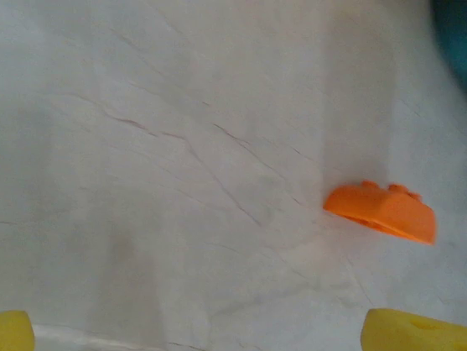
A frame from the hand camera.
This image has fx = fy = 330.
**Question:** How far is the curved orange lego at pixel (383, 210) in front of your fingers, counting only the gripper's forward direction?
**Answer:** approx. 7.2cm

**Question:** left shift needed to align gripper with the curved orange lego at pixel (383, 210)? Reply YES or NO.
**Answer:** NO

